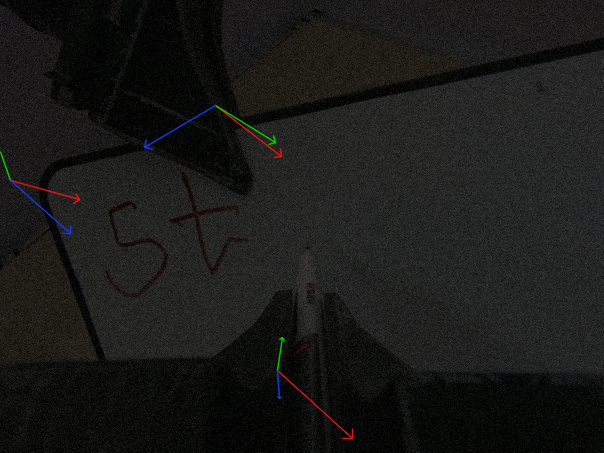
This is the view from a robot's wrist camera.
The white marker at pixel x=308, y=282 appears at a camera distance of 13.8 cm.
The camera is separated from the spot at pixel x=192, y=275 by 24.2 cm.
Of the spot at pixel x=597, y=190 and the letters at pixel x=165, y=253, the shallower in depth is the spot at pixel x=597, y=190.
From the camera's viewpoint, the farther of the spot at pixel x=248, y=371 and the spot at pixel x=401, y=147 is the spot at pixel x=401, y=147.
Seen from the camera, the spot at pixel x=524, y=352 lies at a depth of 20.5 cm.
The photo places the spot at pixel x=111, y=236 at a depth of 24.8 cm.
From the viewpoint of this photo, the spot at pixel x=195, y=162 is 21.9 cm away.
